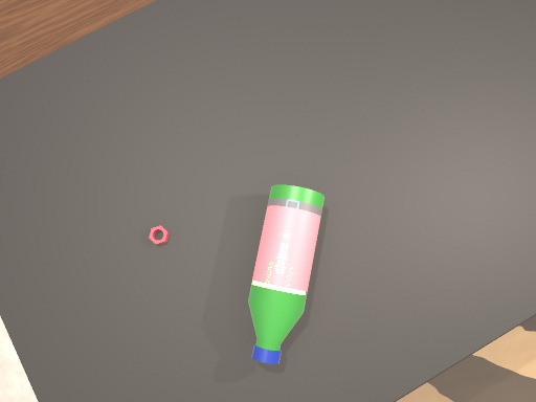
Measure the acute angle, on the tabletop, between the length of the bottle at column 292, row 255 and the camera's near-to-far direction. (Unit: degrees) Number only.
13
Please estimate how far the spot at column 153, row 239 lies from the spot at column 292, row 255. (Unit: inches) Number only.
6.6
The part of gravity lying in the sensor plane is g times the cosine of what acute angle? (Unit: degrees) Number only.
80
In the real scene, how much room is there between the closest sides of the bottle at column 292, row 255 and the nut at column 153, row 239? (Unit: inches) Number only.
4.4
